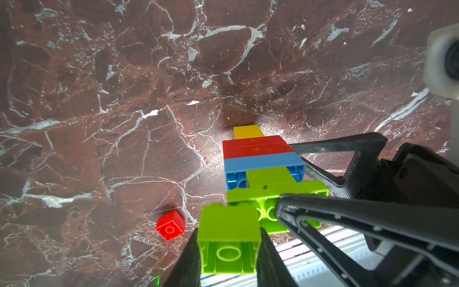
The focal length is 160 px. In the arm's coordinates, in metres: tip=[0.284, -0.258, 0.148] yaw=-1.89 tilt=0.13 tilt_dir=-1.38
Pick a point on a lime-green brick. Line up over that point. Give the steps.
Lime-green brick: pixel (229, 223)
Where the gripper would land: (229, 234)
Error right in the image ~ -0.001 m
Error up in the image ~ 0.015 m
Image right, in the arm's axes = (cos(yaw), sin(yaw)) = (cos(-1.89), sin(-1.89)) = (-0.314, -0.949)
Image up, in the arm's axes = (-sin(yaw), cos(yaw)) = (0.949, -0.314)
Move = error right * image right + error up * image up = -0.001 * (-0.314, -0.949) + 0.015 * (0.949, -0.314) = (0.015, -0.004) m
Goal = tip + move = (0.284, -0.258) + (0.015, -0.004) = (0.299, -0.262) m
Distance to move = sqrt(0.015**2 + (-0.004)**2) = 0.016 m
Lined up before the move (within 0.02 m)? 0.016 < 0.02, so yes
